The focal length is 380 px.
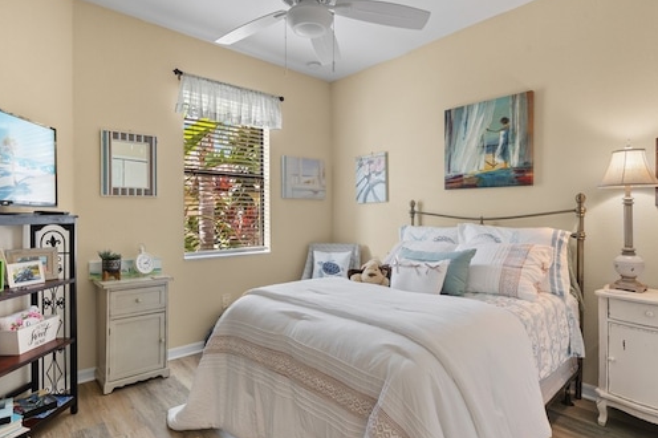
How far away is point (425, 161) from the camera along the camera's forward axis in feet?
12.0

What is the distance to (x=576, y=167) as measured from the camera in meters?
2.73

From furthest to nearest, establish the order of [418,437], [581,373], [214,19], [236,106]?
1. [236,106]
2. [214,19]
3. [581,373]
4. [418,437]

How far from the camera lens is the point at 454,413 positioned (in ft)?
4.43

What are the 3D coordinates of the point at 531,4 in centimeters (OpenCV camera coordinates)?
(153, -162, 293)

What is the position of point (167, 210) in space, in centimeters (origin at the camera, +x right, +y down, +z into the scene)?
(-142, -7, 334)

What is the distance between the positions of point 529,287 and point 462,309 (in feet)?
2.49

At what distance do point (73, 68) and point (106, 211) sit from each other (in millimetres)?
1088

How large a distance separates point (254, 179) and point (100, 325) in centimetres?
192

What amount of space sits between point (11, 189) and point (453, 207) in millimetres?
3163

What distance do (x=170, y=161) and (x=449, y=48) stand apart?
8.77 ft

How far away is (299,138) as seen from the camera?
14.1 ft

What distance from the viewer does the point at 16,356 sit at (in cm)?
206

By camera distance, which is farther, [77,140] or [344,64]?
[344,64]

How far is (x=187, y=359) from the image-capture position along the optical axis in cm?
335

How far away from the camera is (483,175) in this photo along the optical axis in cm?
319

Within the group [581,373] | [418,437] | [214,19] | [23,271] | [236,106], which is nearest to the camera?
[418,437]

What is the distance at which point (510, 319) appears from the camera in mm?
1856

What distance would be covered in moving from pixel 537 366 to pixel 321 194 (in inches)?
116

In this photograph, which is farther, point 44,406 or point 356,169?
point 356,169

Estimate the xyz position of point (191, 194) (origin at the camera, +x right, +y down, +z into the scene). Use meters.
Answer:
(-1.29, -0.23, 3.57)

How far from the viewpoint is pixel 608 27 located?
2578 millimetres

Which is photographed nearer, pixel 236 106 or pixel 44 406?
pixel 44 406
